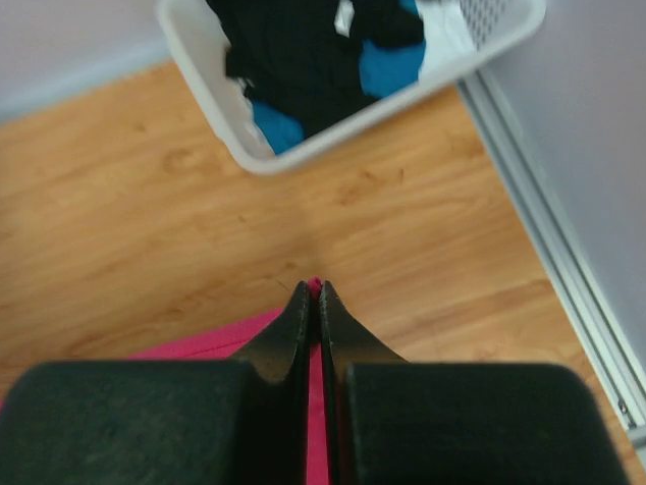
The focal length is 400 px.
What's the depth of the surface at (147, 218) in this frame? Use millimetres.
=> roughly 490 millimetres
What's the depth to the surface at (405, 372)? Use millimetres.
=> roughly 34 millimetres
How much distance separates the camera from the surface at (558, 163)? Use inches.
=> roughly 17.1 inches
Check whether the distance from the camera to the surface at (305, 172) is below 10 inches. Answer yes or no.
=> no
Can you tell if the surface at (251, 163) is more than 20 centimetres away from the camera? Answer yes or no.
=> yes
